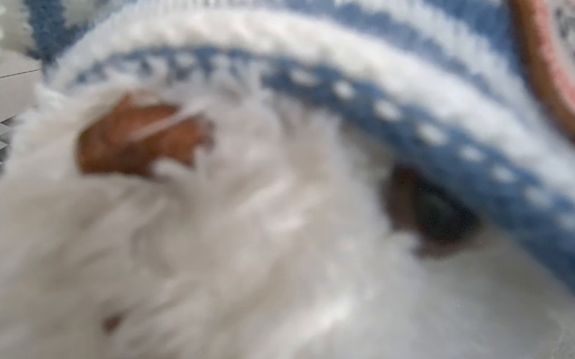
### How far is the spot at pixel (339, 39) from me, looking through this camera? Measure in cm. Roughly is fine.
5 centimeters

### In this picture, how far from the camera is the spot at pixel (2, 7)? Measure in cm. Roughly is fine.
6 centimeters

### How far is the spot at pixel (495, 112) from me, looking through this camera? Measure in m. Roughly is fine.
0.06 meters

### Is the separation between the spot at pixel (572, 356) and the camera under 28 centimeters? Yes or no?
no

